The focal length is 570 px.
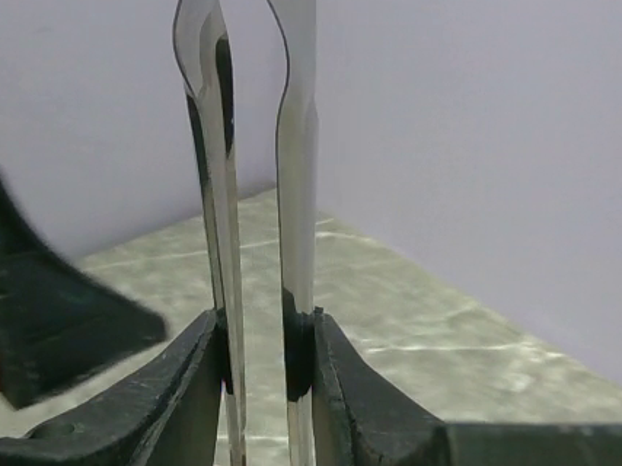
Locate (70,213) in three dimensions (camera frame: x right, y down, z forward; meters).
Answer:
(-0.286, -0.023, 0.668)

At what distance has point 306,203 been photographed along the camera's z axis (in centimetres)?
10.5

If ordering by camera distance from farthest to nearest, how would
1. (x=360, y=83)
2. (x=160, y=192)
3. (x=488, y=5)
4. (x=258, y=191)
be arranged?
(x=258, y=191) > (x=160, y=192) > (x=360, y=83) > (x=488, y=5)

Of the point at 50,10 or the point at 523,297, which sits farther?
the point at 523,297

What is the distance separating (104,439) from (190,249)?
64.4 cm

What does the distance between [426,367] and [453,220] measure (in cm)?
18.3

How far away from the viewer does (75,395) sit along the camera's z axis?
498mm

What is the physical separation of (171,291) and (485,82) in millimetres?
397

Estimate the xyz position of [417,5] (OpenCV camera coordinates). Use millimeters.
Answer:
(111, -239, 611)

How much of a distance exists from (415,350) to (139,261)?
0.336 m

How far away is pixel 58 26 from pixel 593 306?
0.602 m

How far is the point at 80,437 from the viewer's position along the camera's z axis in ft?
0.225

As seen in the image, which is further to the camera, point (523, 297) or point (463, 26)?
point (523, 297)

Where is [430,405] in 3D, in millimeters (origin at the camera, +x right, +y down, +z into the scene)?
(109, 158, 521)

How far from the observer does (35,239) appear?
23.7 centimetres

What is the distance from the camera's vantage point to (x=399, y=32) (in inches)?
25.12

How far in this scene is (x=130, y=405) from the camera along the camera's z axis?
0.276 ft

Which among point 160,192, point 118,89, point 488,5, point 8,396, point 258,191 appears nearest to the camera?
point 8,396

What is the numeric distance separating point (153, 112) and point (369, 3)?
11.13 inches

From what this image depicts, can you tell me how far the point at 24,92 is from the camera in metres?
0.575

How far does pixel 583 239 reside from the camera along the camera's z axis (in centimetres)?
55.6

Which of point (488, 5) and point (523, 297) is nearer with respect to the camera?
point (488, 5)

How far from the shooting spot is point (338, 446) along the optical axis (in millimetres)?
65
